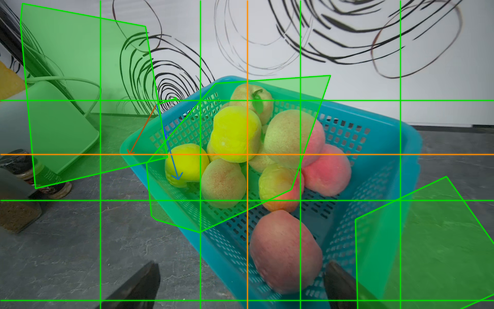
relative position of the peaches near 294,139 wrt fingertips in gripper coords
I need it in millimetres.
Right 58 mm / up 14 mm / forward 121 mm

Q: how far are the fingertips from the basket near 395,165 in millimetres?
199 mm

